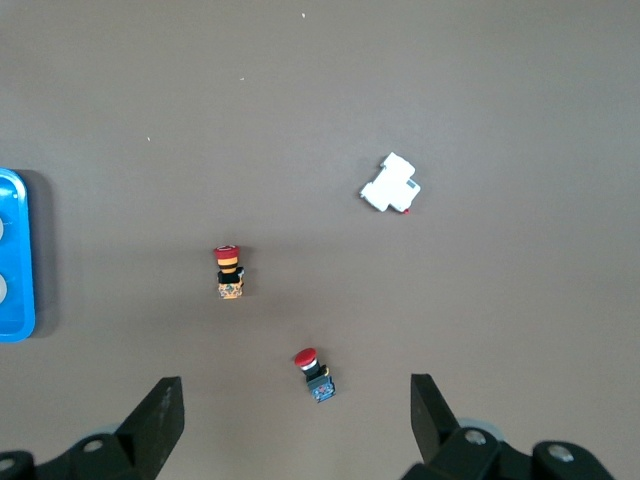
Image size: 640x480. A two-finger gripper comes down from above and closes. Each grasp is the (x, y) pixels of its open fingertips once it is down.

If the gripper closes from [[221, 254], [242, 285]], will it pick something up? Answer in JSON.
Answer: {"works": false, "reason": "too_narrow"}

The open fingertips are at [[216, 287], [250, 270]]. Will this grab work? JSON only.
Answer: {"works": true}

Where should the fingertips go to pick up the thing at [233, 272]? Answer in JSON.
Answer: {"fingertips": [[213, 271], [250, 268]]}

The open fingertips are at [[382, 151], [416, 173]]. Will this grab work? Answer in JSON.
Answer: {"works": true}

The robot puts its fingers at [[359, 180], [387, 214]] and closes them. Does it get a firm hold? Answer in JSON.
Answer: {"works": true}

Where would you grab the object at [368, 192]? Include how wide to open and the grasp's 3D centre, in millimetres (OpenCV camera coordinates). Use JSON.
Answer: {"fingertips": [[379, 154], [389, 213]], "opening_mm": 90, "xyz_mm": [94, -86, 584]}

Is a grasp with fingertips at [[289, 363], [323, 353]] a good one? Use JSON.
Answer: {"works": true}

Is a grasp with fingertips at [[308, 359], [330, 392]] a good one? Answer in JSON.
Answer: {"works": false, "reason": "finger_hits_object"}

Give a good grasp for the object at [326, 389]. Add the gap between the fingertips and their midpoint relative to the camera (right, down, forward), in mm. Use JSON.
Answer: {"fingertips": [[301, 379], [332, 363]], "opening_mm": 58, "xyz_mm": [-9, 209, 621]}

